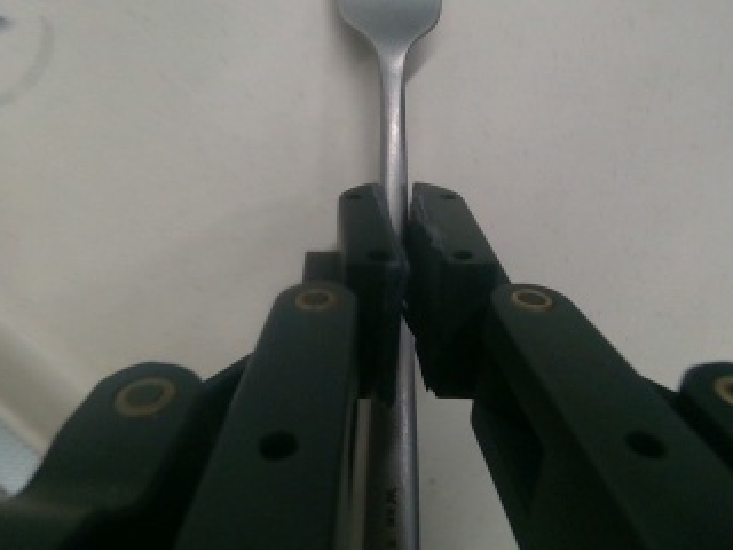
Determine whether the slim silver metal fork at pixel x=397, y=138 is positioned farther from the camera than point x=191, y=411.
Yes.
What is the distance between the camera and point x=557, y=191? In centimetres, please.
12.8 cm.
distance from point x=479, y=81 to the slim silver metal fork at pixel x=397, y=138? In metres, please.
0.036 m.
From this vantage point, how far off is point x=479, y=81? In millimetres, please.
124 mm.
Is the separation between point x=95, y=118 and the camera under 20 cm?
Yes.
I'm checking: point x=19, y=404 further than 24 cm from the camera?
No.
